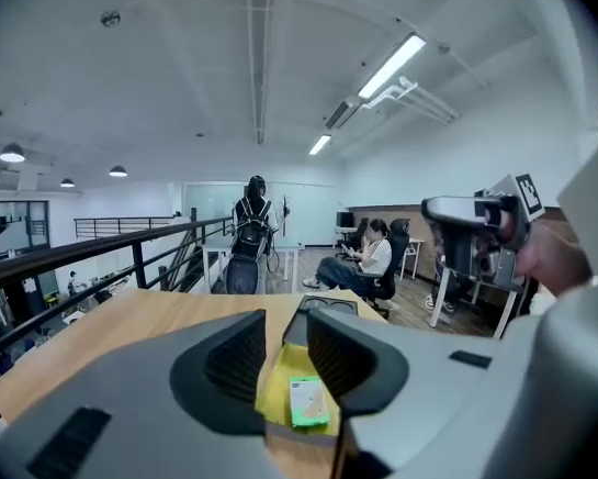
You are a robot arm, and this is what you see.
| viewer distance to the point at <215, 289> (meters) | 2.20 |
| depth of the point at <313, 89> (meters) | 2.35 |
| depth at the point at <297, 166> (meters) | 5.17 |
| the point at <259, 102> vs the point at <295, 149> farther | point at <295, 149> |
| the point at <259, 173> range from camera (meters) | 4.95 |
